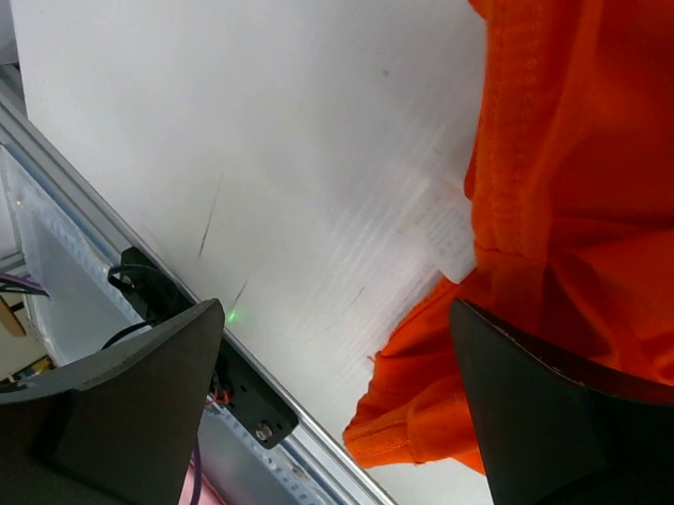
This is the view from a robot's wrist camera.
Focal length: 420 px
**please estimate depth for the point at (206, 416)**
428 mm

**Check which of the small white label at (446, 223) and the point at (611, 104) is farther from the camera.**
the small white label at (446, 223)

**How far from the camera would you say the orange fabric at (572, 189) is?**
119 mm

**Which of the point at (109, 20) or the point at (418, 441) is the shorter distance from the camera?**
the point at (418, 441)

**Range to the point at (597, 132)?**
109 mm

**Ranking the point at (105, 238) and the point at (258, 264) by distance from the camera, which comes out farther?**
the point at (105, 238)

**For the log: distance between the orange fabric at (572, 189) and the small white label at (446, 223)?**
53 mm

